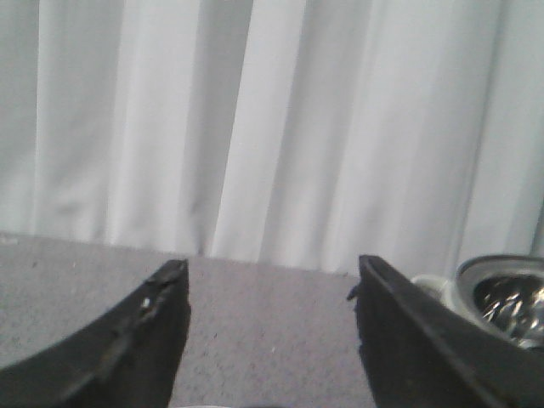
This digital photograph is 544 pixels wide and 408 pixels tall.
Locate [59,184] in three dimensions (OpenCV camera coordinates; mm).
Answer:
(-331, -5, 656)

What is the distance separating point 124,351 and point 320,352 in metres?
0.437

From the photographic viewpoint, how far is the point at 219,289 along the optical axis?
576 millimetres

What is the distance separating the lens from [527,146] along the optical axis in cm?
59.9

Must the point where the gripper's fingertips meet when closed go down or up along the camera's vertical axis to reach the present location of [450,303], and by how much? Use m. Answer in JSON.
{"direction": "down", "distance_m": 0.064}

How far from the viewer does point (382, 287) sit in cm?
9.3

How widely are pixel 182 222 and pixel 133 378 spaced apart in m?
0.606

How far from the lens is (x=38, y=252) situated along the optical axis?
0.621 m

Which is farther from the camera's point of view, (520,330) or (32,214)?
(32,214)

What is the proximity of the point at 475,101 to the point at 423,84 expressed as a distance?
0.078m

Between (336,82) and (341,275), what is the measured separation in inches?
11.69

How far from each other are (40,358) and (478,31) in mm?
619

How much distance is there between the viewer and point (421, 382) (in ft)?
0.238

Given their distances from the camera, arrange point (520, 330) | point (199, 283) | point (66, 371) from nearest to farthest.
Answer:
point (66, 371)
point (520, 330)
point (199, 283)

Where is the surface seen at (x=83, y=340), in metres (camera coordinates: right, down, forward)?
(-0.032, 0.026, 0.071)

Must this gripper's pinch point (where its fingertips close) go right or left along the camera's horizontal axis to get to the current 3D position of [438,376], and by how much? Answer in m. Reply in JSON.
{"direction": "right", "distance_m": 0.026}

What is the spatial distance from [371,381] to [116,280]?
1.740 ft

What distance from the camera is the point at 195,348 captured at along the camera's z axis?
0.448m

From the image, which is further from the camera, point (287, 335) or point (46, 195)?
point (46, 195)

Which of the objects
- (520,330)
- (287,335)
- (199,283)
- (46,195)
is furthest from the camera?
(46,195)

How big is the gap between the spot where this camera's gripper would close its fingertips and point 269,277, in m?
0.524

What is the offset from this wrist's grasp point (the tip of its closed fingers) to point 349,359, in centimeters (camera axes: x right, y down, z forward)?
(8.5, 15.5, 34.6)

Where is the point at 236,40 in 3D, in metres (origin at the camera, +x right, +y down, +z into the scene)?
(-0.051, -0.208, 0.595)

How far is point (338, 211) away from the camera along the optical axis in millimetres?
652

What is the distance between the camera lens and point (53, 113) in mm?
625

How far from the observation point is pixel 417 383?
0.242ft
